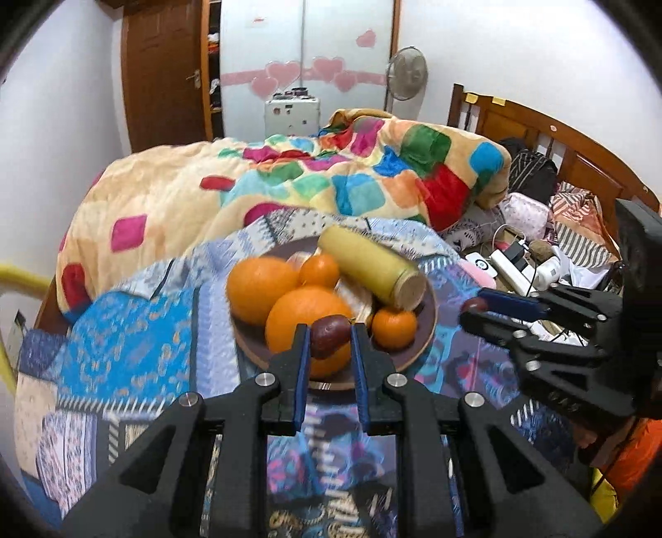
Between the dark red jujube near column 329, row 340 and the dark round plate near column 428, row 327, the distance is 12 centimeters.
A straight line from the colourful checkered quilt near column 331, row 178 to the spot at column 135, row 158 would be 62 centimeters long.
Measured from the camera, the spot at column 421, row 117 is 164 centimeters away.
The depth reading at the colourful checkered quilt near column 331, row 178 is 55 centimeters.
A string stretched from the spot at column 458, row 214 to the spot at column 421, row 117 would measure 154 centimeters.
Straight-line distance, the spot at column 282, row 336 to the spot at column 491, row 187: 71 centimeters.
